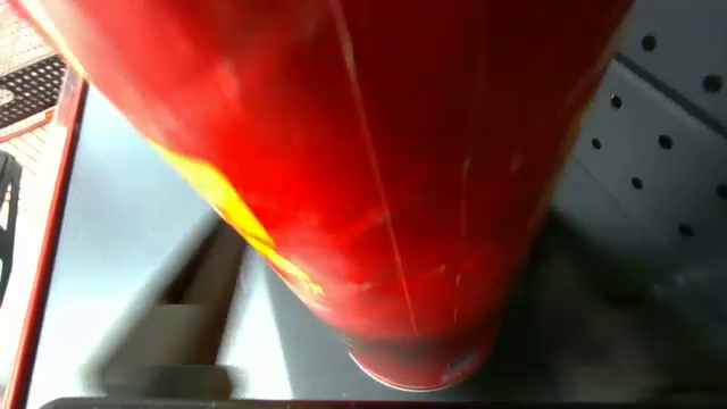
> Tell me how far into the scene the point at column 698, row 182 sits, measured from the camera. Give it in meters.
0.132m
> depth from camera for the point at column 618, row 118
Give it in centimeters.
15.2cm
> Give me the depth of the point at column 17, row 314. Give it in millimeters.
205mm
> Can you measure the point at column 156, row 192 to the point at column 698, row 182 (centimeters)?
28.3cm
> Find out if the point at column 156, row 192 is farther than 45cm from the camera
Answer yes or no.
no
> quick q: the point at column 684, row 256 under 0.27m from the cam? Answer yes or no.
yes
